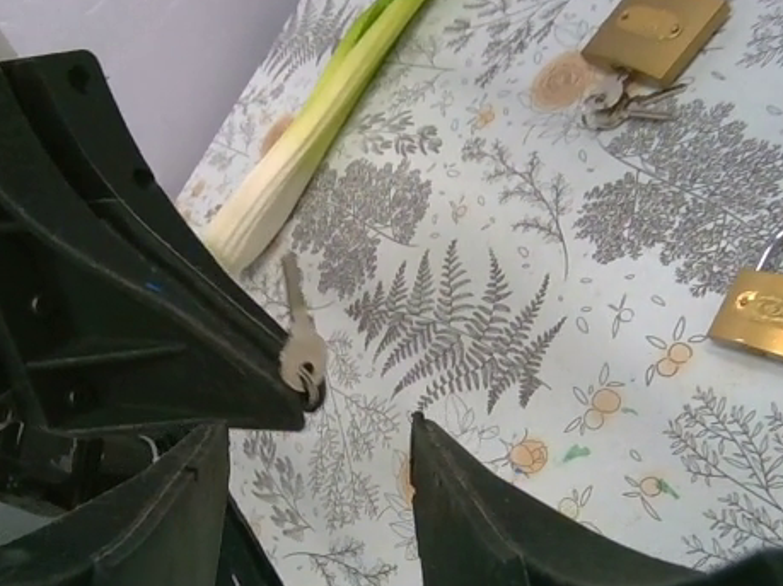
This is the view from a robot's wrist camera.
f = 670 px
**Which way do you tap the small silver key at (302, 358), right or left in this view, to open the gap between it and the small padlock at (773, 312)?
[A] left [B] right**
A

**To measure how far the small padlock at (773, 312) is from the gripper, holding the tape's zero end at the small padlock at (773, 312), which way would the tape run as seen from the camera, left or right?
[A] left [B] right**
A

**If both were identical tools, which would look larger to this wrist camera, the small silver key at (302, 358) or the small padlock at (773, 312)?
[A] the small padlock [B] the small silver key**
B

